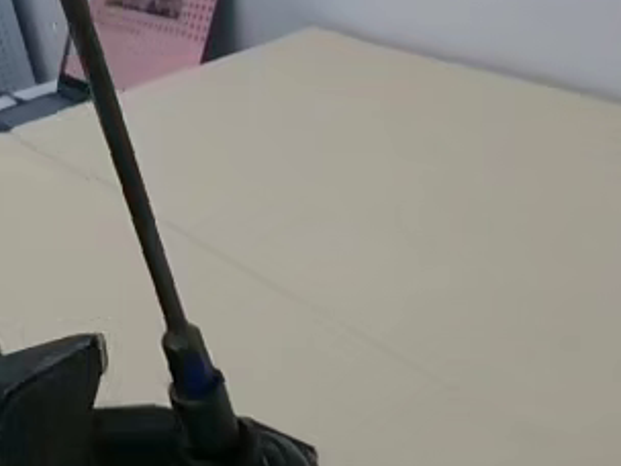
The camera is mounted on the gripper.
(1) For this image, determine the depth of the surface at column 307, row 348.
Solution: 0.423 metres
(2) how far the surface at column 311, row 346 from the surface at column 25, row 444
Solution: 0.353 metres
(3) Please report the distance between the lens and the surface at column 25, row 444.
Solution: 0.075 metres
(4) camera-to-surface at column 287, row 276 minus camera-to-surface at column 311, row 346?
Solution: 0.064 metres
(5) Quick one: depth of the surface at column 395, row 375?
Solution: 0.399 metres
(6) How far is the surface at column 307, row 348 to the surface at column 317, row 307?
Solution: 0.039 metres
